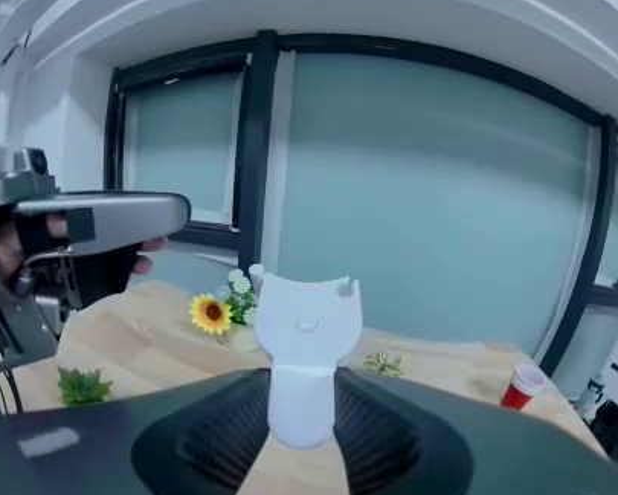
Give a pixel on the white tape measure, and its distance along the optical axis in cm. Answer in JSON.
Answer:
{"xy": [302, 324], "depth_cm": 11.3}

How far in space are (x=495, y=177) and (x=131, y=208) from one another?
3.852ft

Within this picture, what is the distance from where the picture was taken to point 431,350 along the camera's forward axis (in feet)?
1.89

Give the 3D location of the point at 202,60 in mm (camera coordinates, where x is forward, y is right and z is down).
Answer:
(801, -466, -837)

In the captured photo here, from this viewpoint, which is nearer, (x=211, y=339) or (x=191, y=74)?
(x=211, y=339)

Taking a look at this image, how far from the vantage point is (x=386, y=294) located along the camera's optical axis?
3.275 ft

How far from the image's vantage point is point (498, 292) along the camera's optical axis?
2.970ft

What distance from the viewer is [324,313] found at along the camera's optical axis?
0.378 ft

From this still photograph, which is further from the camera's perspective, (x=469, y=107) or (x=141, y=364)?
(x=469, y=107)

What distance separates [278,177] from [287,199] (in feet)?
0.33

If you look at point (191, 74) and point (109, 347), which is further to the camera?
point (191, 74)

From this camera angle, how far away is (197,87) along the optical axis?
2.952 ft

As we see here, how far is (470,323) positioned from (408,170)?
0.79 m

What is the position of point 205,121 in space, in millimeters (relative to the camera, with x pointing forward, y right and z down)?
(939, -479, -591)

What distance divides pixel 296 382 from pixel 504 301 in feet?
4.17

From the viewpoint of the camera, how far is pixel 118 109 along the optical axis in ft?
3.01

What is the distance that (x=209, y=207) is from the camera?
104.0cm

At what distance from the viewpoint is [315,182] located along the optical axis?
0.95m
